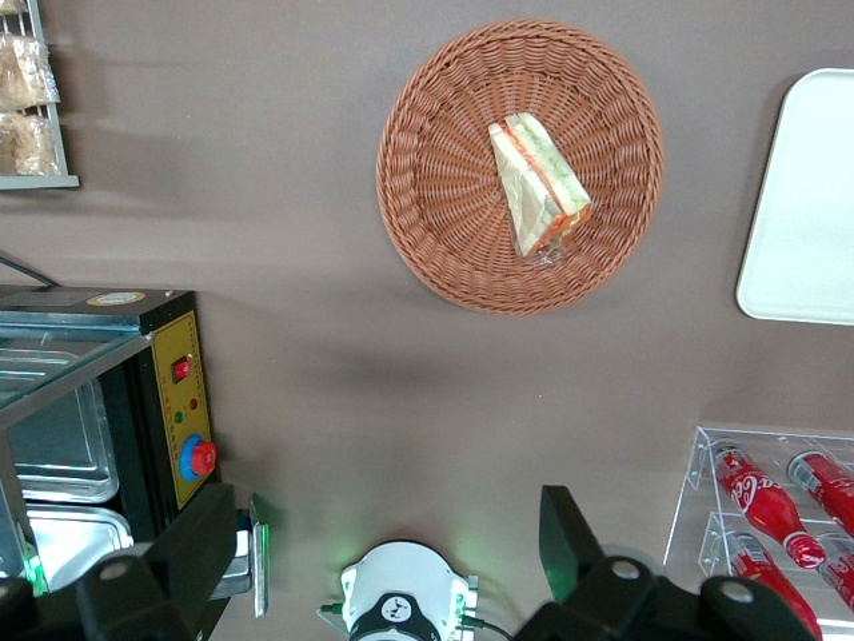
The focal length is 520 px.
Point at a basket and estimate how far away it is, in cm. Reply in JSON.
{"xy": [427, 199], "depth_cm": 59.1}
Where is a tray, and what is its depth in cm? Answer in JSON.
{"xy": [807, 199], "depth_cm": 56.8}
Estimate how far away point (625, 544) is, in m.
0.721
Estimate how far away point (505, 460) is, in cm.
69.4
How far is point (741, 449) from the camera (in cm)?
65.2
